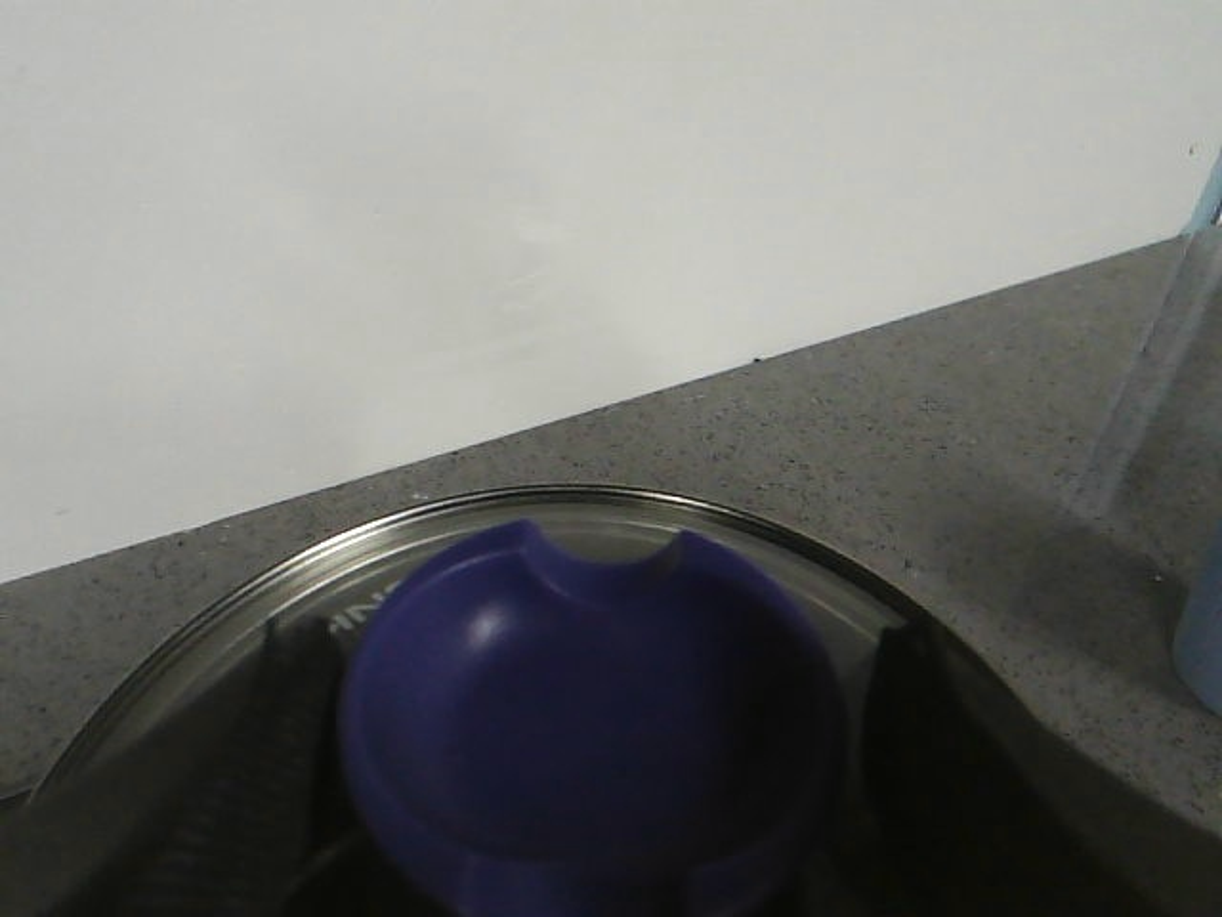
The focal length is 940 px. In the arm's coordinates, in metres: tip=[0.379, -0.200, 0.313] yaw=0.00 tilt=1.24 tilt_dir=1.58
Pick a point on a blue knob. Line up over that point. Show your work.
Blue knob: at (594, 726)
Going straight down, the gripper lands at: (608, 688)
Error right in the image ≈ -0.002 m
Error up in the image ≈ -0.009 m
Image right, in the arm's axes = (cos(yaw), sin(yaw)) = (cos(0.00), sin(0.00)) = (1.000, 0.000)
Image up, in the arm's axes = (-sin(yaw), cos(yaw)) = (0.000, 1.000)
Move = error right · image right + error up · image up = -0.002 · (1.000, 0.000) + (-0.009) · (0.000, 1.000) = (-0.002, -0.009) m
New position = tip + move = (0.379, -0.200) + (-0.002, -0.009) = (0.377, -0.209) m
Length of the move = √((-0.002)² + (-0.009)²) = 0.009 m
Lined up to begin with (within 0.02 m)? 0.009 < 0.02, so yes
